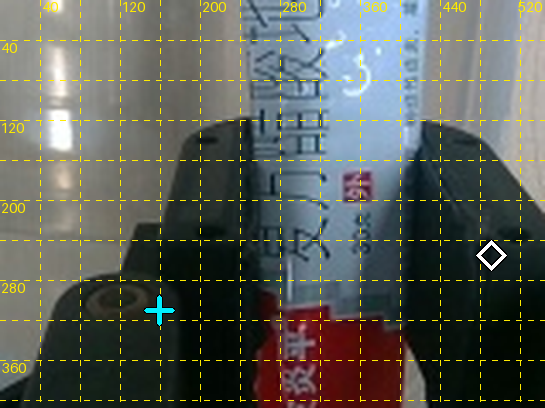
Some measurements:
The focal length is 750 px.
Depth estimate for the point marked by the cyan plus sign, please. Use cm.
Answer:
7.2 centimeters
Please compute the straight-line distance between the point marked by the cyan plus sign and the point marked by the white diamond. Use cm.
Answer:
3.4 centimeters
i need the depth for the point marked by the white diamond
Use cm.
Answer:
7.6 centimeters
